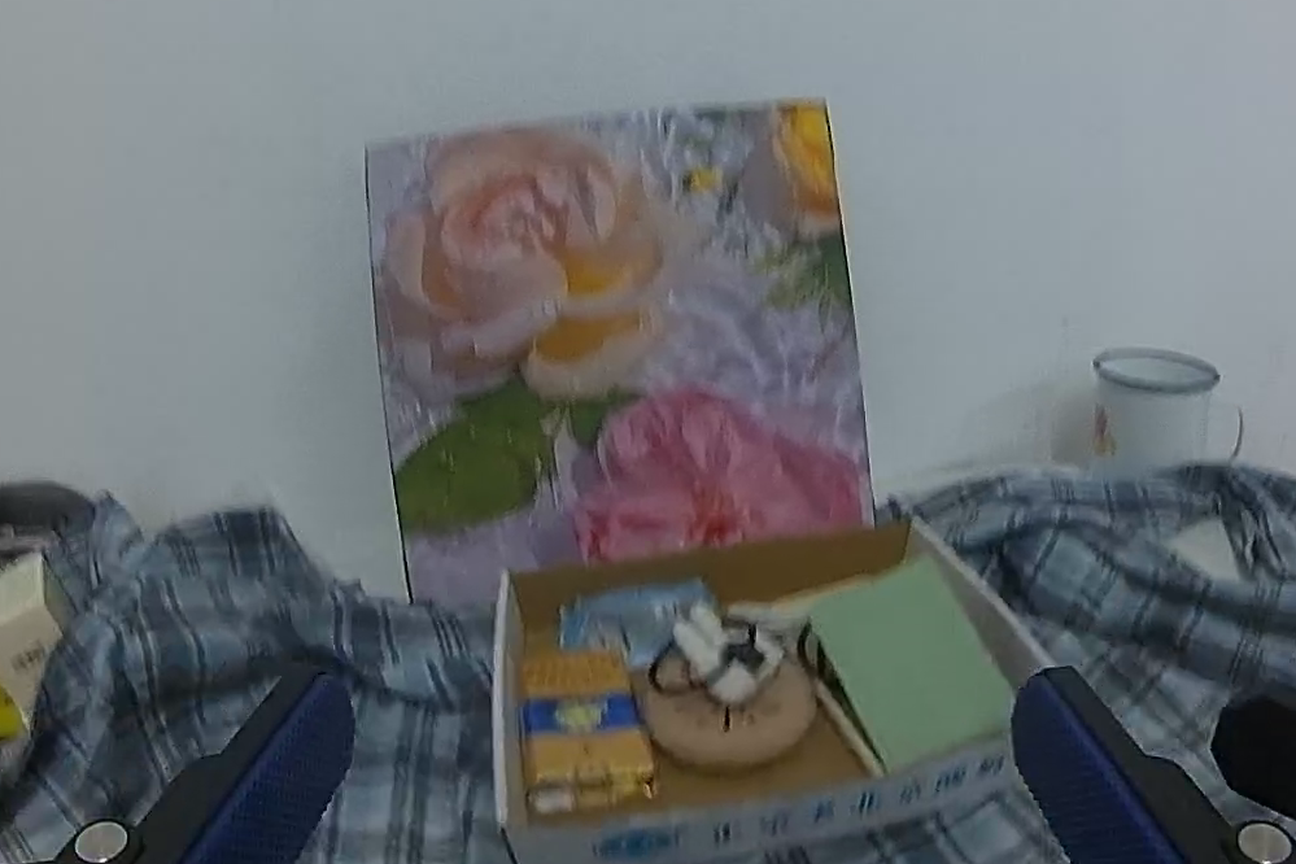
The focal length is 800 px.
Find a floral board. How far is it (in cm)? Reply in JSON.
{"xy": [618, 347], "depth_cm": 47.8}
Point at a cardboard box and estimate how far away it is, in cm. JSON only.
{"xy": [812, 792], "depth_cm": 26.7}
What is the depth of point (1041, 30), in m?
0.547
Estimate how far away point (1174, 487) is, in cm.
50.0
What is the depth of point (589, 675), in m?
0.365
